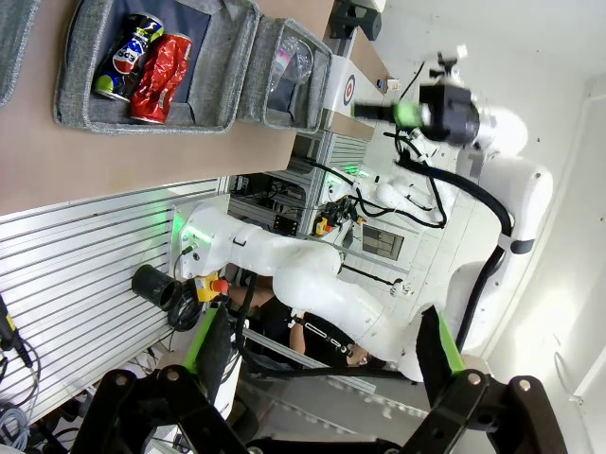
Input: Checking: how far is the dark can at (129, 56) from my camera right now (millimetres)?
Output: 327 millimetres
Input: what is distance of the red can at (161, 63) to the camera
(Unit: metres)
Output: 0.386 metres
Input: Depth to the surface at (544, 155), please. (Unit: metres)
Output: 2.658 metres
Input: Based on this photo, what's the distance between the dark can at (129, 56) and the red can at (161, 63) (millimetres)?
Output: 63 millimetres
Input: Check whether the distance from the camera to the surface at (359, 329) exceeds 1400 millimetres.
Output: nope
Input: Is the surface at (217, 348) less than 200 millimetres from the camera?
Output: yep
